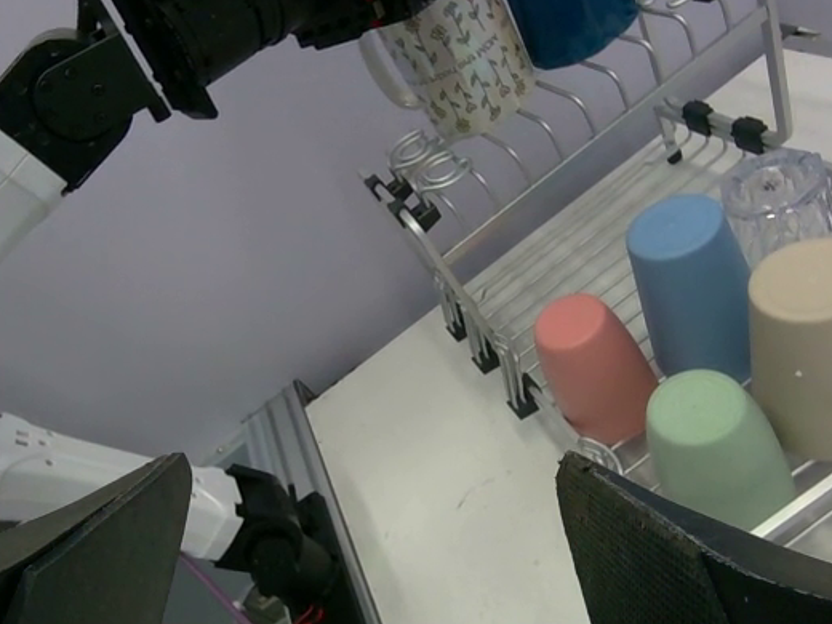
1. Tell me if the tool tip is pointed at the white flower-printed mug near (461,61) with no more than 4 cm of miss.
No
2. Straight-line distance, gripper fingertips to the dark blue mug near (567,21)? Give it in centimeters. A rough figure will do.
42 cm
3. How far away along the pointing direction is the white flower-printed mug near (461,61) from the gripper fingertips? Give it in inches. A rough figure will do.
14 in
